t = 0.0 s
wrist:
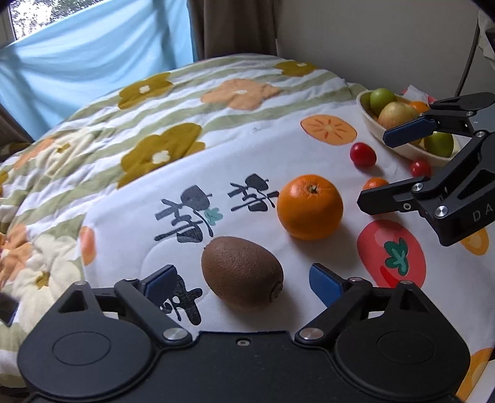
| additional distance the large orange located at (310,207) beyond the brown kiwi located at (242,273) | 1.1 inches |
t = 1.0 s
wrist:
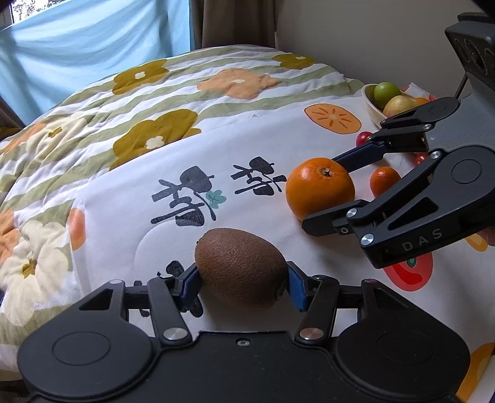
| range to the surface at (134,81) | 31.0 inches |
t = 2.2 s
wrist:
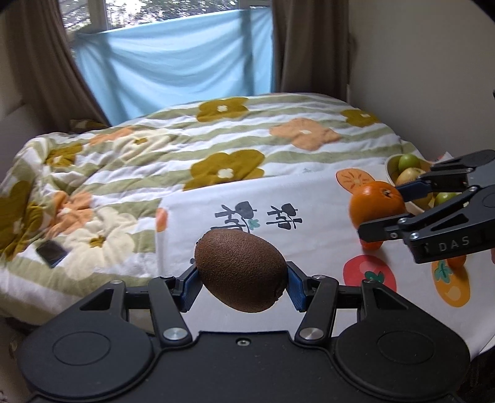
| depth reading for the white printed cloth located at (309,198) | 14.3 inches |
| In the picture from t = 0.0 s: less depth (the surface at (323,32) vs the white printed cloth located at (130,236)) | the white printed cloth located at (130,236) |
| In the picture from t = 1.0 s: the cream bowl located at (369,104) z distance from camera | 10.3 inches |
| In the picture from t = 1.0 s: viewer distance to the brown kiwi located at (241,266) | 4.9 inches |
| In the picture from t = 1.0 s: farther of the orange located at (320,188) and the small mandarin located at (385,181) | the small mandarin |
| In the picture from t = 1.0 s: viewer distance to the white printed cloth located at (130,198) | 8.1 inches |
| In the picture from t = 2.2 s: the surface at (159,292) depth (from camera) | 3.5 inches |
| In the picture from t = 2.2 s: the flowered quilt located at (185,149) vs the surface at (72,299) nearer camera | the surface at (72,299) |
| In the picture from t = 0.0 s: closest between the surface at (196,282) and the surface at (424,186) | the surface at (424,186) |
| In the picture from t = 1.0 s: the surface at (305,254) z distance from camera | 6.9 inches |
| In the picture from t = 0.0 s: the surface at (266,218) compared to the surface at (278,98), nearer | the surface at (266,218) |
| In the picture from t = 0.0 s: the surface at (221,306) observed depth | 6.7 inches |
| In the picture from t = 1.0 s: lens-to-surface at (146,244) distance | 7.0 inches |
